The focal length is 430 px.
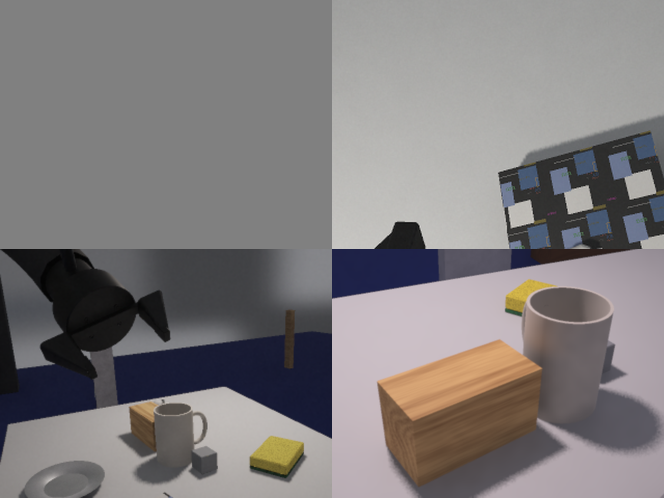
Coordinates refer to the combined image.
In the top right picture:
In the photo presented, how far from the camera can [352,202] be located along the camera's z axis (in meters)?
0.538

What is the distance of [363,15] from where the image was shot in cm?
63.3

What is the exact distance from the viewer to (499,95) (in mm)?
501

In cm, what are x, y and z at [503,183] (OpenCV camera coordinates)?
(0.5, 5.9, 42.5)

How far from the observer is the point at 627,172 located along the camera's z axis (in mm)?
377

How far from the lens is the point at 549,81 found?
48.1 centimetres

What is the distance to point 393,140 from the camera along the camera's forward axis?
1.782 ft

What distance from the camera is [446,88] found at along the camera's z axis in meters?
0.535

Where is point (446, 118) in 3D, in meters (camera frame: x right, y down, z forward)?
(-0.061, -0.007, 0.522)

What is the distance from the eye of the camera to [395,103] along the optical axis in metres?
0.560

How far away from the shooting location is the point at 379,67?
59.0 centimetres
